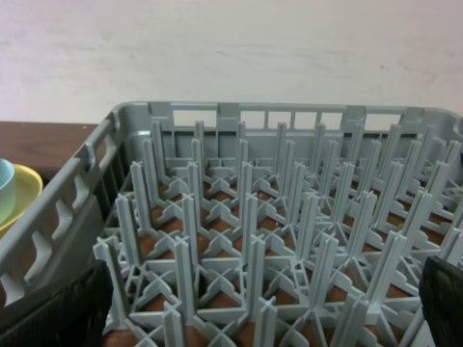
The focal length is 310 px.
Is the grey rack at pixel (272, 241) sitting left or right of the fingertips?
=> right
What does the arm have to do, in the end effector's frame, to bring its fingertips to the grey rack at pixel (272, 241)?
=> right 0.5 in / down 5.1 in / forward 7.7 in
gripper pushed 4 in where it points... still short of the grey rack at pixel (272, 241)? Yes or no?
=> yes
